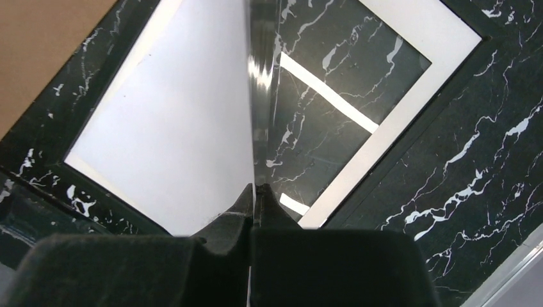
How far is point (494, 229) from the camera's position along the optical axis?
1.169 feet

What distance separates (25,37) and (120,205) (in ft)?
0.732

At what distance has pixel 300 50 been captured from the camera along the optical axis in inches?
12.37

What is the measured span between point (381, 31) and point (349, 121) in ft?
0.345

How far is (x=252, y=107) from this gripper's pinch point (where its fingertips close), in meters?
0.195

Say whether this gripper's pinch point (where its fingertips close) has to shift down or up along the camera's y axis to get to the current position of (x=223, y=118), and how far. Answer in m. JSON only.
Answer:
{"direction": "up", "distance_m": 0.063}

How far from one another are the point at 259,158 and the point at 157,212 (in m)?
0.150

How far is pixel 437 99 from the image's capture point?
31.2 centimetres

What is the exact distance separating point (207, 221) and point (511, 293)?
428 millimetres

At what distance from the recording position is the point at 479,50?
302mm

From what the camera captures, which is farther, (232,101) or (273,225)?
(232,101)

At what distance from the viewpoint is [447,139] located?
0.332 m

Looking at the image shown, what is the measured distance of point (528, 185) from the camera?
13.48 inches

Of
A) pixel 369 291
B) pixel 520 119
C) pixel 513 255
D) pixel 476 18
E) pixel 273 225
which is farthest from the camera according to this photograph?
pixel 513 255

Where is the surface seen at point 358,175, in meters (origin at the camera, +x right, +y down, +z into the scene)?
(0.106, 0.024, 0.341)

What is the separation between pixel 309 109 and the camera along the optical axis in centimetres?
32.8

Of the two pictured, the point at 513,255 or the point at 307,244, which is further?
the point at 513,255

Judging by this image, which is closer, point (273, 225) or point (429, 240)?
point (273, 225)

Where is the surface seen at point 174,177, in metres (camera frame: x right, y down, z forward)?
(-0.123, 0.027, 0.350)

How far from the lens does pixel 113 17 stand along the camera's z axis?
31.1 centimetres

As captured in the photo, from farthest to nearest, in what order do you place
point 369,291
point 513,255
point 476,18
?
point 513,255 > point 476,18 > point 369,291

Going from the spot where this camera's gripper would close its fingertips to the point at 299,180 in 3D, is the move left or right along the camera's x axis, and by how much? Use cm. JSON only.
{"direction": "right", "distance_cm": 4.2}

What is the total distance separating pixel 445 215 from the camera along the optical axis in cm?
35.4

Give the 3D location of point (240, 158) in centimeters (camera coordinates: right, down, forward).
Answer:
(-3.9, 0.2, 34.2)

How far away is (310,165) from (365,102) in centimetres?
9.9

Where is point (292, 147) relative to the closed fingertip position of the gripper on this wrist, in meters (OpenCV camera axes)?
(0.033, -0.028, 0.190)
